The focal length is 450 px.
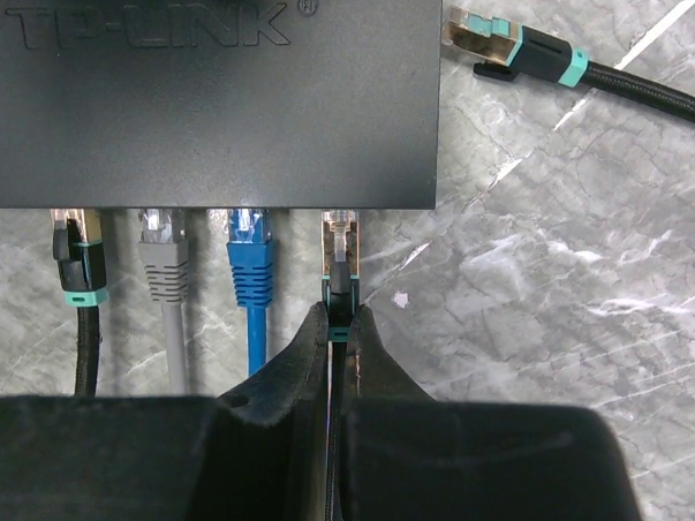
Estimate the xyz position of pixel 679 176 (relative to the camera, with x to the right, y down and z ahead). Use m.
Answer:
(0.109, -0.027, 0.145)

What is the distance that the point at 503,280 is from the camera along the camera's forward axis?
0.157m

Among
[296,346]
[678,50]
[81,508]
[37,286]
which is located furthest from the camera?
[37,286]

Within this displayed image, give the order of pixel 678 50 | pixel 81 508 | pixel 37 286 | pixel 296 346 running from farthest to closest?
pixel 37 286 > pixel 678 50 > pixel 296 346 > pixel 81 508

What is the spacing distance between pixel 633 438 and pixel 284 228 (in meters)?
0.152

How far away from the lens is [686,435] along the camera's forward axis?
16.5 centimetres

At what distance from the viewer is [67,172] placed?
131 millimetres

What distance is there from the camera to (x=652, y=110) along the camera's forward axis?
14.1cm

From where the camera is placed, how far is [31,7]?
123 millimetres

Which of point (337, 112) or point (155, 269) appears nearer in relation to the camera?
point (337, 112)

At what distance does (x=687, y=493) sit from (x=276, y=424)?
20.1cm

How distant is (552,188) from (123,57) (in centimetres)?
13.5

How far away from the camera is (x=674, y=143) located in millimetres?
142

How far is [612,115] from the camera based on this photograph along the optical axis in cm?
14.2

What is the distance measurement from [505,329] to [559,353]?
2.2 cm

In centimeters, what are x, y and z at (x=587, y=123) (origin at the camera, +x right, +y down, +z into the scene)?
(7.7, -4.4, 14.3)

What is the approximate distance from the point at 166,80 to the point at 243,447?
11.2 cm

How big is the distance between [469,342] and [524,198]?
0.177 ft

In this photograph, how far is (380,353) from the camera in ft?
0.335

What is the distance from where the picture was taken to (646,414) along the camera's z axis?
0.164 metres

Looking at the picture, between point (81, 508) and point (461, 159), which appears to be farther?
point (461, 159)

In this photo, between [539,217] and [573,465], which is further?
[539,217]

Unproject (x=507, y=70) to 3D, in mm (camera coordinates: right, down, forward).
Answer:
(49, -58, 138)
